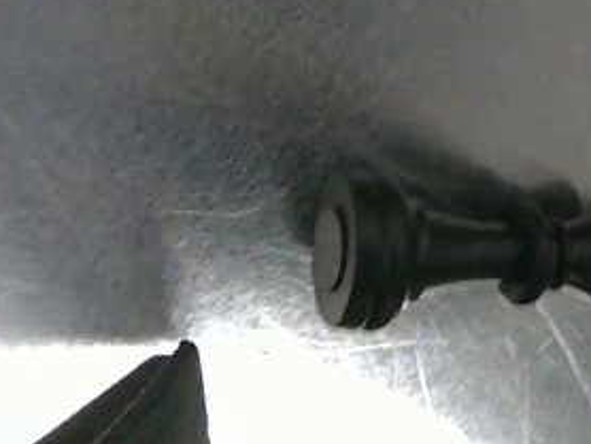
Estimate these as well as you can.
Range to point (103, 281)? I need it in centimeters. Estimated at 11.2 centimeters.
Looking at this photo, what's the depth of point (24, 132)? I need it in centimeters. It's about 10.5 centimeters away.
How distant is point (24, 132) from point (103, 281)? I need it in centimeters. ~2.1 centimeters
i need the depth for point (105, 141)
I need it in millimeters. Approximately 106 millimeters.
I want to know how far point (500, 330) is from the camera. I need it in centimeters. I'd say 12.0 centimeters.
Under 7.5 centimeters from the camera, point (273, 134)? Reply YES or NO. NO
